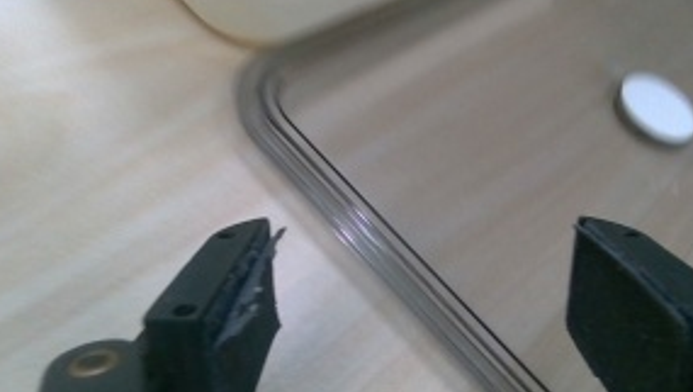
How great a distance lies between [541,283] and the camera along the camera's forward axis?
0.550ft

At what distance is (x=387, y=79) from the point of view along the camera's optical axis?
0.20m

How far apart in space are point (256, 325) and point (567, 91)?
0.612ft

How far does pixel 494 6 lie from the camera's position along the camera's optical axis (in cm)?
24.6

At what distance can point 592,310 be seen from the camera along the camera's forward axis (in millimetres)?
89

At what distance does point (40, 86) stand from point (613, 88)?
0.22m

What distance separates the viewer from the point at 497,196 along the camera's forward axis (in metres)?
0.18

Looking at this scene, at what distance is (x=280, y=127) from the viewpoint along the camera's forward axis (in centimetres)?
17.9

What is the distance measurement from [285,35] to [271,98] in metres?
0.02

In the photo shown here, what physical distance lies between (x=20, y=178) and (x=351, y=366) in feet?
0.34

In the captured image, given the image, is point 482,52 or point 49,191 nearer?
point 49,191

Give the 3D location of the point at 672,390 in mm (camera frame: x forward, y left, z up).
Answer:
(68, -44, -26)

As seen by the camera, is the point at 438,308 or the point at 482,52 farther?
the point at 482,52

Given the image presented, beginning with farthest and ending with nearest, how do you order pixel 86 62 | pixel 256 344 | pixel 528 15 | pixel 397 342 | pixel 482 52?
pixel 528 15, pixel 482 52, pixel 86 62, pixel 397 342, pixel 256 344

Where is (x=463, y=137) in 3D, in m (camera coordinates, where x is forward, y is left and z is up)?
(0.195, -0.043, 0.021)

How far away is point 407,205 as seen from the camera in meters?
0.17

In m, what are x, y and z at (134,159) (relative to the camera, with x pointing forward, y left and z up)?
(0.161, 0.063, 0.011)

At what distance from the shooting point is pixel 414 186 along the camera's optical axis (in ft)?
0.58

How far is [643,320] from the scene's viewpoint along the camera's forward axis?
0.07 meters

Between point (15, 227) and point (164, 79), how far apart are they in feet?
0.21

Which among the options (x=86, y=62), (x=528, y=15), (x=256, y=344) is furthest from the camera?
(x=528, y=15)

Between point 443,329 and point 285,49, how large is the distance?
11.6 cm

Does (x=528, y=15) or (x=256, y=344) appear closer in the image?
(x=256, y=344)
